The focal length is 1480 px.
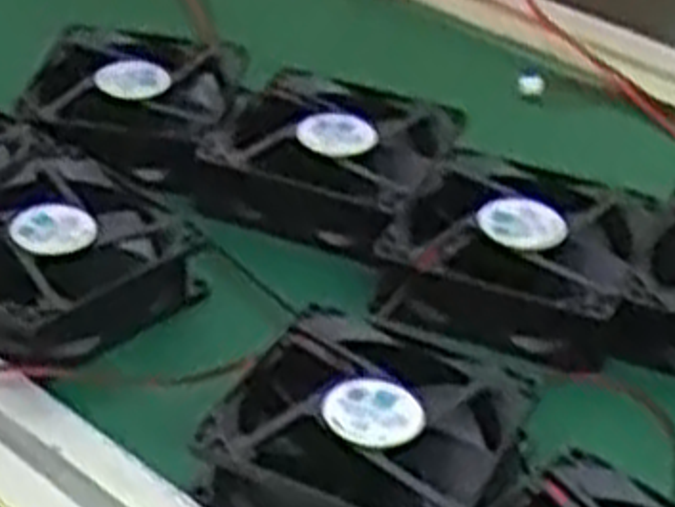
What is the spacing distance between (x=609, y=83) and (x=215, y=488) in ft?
0.977

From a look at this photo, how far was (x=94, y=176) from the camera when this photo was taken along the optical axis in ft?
1.743

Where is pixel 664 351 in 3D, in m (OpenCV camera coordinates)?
(0.106, 0.032, 0.501)

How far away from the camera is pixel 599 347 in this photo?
1.650ft

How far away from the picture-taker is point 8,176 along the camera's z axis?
0.528 metres

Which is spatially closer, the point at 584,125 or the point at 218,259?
the point at 218,259

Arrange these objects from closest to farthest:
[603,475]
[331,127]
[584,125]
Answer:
1. [603,475]
2. [331,127]
3. [584,125]

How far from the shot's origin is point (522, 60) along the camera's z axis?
2.151ft

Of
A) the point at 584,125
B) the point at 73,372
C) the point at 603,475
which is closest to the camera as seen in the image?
the point at 603,475

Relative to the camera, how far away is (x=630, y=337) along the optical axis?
19.80 inches

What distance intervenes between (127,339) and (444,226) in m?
0.116

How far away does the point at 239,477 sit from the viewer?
0.421 meters

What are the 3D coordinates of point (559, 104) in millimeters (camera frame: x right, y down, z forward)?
(91, -62, 632)

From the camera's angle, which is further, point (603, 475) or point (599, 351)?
point (599, 351)

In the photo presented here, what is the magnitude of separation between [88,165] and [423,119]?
0.129 m

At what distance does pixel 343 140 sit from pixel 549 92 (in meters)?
0.116

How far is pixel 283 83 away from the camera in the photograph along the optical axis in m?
0.582

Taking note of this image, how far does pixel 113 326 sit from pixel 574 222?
16.2 cm

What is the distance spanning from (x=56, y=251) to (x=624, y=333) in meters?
0.191

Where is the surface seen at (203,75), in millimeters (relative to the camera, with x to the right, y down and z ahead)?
(-54, -72, 601)

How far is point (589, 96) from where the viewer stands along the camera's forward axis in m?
0.636

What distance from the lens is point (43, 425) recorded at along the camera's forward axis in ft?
1.464

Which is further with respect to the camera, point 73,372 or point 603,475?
point 73,372
